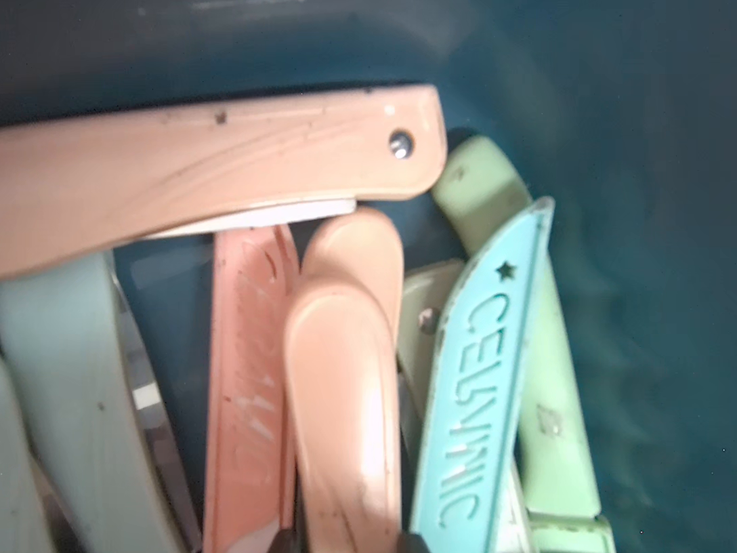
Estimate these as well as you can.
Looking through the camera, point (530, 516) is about 4.1 in away.
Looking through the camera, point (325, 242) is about 3.6 in away.
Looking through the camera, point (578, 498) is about 4.2 in away.
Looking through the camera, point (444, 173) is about 4.0 in away.
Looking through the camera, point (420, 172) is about 3.8 in away.
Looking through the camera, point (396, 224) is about 4.1 in away.
